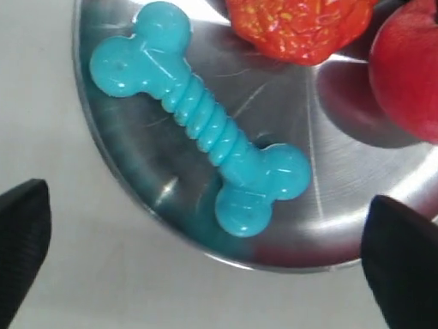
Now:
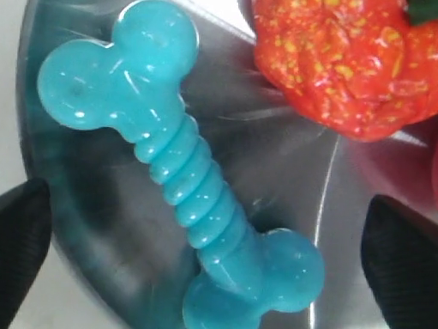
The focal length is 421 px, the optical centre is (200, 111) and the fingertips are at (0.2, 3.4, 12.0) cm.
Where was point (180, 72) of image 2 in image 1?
[182, 45]
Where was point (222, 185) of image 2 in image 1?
[226, 118]
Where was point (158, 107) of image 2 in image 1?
[172, 71]
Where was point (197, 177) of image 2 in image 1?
[207, 113]
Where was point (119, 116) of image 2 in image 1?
[148, 82]
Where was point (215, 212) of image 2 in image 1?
[224, 136]
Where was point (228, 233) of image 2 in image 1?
[235, 149]
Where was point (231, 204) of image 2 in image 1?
[234, 129]
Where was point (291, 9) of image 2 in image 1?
out of view
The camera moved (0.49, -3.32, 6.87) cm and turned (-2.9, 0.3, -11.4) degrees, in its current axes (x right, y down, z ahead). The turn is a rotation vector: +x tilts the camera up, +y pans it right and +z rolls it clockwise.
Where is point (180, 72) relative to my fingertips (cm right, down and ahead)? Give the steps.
In image 1: (182, 45)
Lens distortion: small
Corrected for the turn = (182, 45) rotated by (2.9, -0.3, 11.4) degrees = (195, 21)
Shift in y = 21 - 72 = -51 px
Pixels from centre = 21 - 111 = -90 px
Depth = (focal length * move down - pixels from centre * move ahead) / shift = (421 * (-3.32) - (-90) * 6.87) / (-51) = (-1397.72 - (-618.3)) / (-51) = -779.42 / (-51) = 15.3 cm
Right of the camera = (x - centre x) * depth / focal length = (180 - 200) * 15.3 / 421 = -0.7 cm
Down from the camera = (y - centre y) * depth / focal length = (72 - 111) * 15.3 / 421 = -1.4 cm
Offset = (right, down, depth) - fingertips = (-0.7, -1.4, 15.3) - (0.2, 3.4, 12.0) = (-0.9, -4.8, 3.3) cm
Would closing now pinch that exact spot? no
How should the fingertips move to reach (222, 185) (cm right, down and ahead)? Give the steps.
In image 1: (226, 118)
Lens distortion: small
Corrected for the turn = (226, 118) rotated by (2.9, -0.3, 11.4) degrees = (224, 102)
Shift in y = 102 - 185 = -83 px
Pixels from centre = 102 - 111 = -9 px
Depth = (focal length * move down - pixels from centre * move ahead) / shift = (421 * (-3.32) - (-9) * 6.87) / (-83) = (-1397.72 - (-61.83)) / (-83) = -1335.89 / (-83) = 16.1 cm
Right of the camera = (x - centre x) * depth / focal length = (222 - 200) * 16.1 / 421 = 0.8 cm
Down from the camera = (y - centre y) * depth / focal length = (185 - 111) * 16.1 / 421 = 2.8 cm
Offset = (right, down, depth) - fingertips = (0.8, 2.8, 16.1) - (0.2, 3.4, 12.0) = (0.6, -0.6, 4.1) cm
Would closing now pinch that exact spot? no
